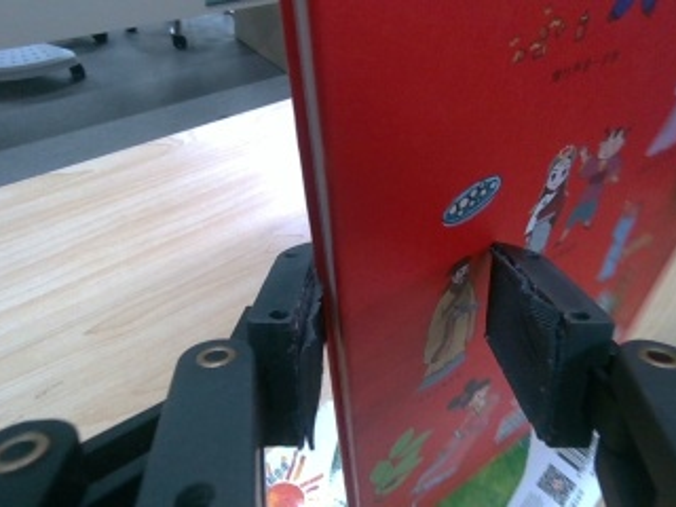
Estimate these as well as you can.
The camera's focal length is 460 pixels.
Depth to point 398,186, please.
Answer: I'd say 7.6 cm.
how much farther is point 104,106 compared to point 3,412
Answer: 138.3 cm behind.
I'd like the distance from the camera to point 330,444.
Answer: Maybe 23.0 cm.
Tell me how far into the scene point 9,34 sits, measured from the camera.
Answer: Looks like 117.8 cm.
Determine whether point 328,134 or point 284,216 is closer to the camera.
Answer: Point 328,134 sits closer.
